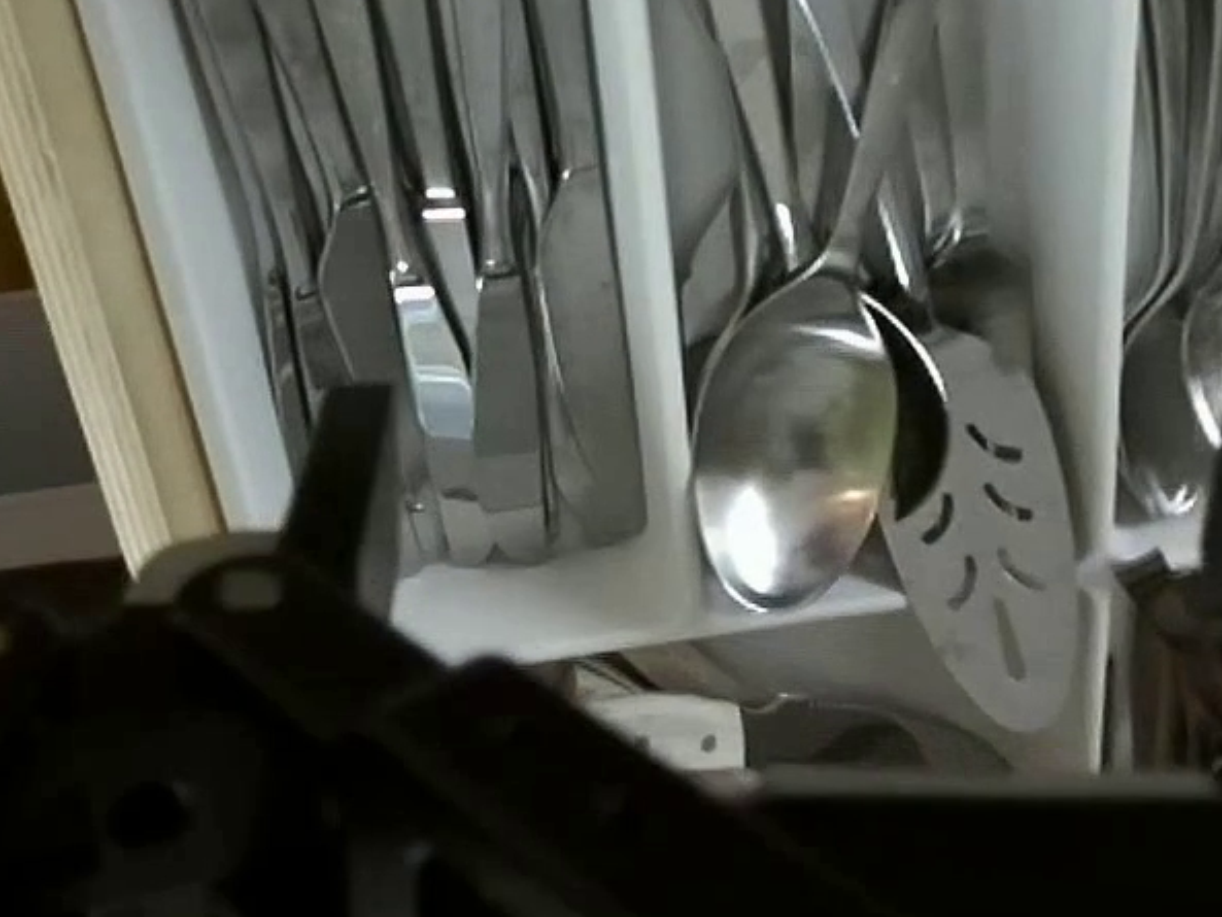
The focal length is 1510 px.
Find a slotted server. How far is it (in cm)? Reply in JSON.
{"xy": [998, 540], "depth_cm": 42.3}
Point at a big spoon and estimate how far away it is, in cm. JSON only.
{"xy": [790, 433], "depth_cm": 40.2}
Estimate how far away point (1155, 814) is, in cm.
9.5
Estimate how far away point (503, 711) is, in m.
0.09
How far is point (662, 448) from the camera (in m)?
0.41
